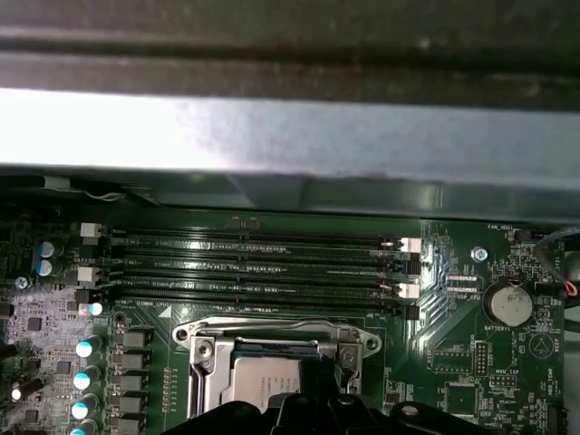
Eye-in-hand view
Operator: In terms of depth, which comes first from the camera: the cut-out at (272, 333) or the case wall at (290, 136)?
Robot: case wall
Operator: Say whether the cpu at (261, 379) is located less than 10 centimetres from the camera that shot this.
Robot: no
Operator: depth of the spot at (553, 347)
Use cm. Number only.
Robot: 17.7
Operator: distance from camera to the spot at (539, 337), in cm? Number only.
Robot: 17.7
Operator: what depth is the spot at (494, 381) at
Use cm. Number only.
Robot: 17.6
Operator: Estimate how far from the lens the spot at (486, 379) is. Use cm. Number only.
Robot: 17.6
